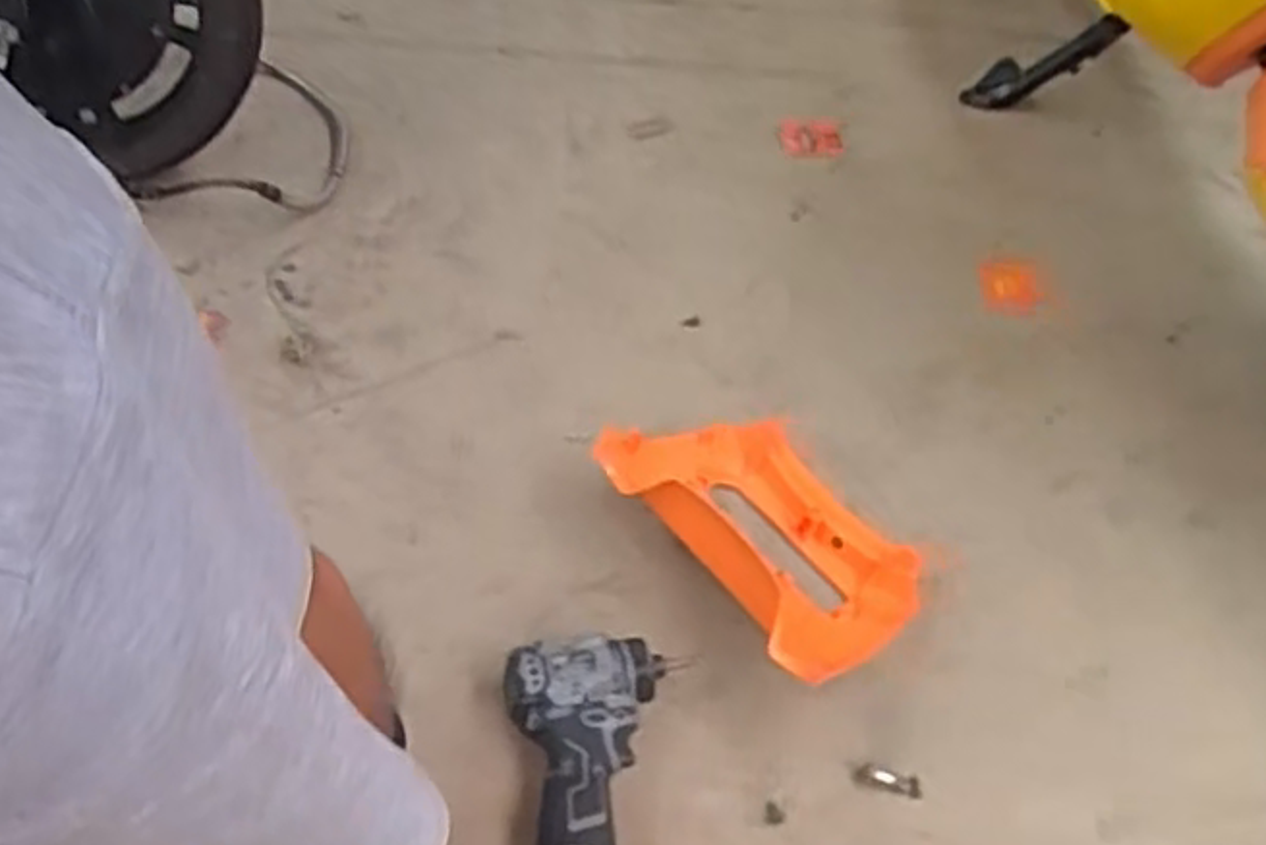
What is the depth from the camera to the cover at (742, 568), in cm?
92.6
